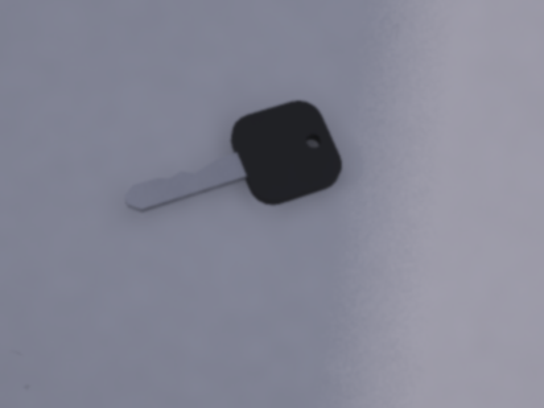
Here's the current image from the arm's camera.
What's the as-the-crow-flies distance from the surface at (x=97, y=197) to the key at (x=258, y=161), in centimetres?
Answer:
Approximately 4.3 cm.
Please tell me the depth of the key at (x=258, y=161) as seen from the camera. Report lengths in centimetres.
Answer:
The camera is 22.7 cm from the key at (x=258, y=161).
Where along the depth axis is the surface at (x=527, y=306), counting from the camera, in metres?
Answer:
Around 0.225 m.
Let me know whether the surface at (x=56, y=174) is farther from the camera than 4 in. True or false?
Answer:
True.
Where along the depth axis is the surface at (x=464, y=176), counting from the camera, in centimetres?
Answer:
It's about 23.7 cm away.
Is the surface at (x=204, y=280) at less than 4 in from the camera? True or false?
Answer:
False.
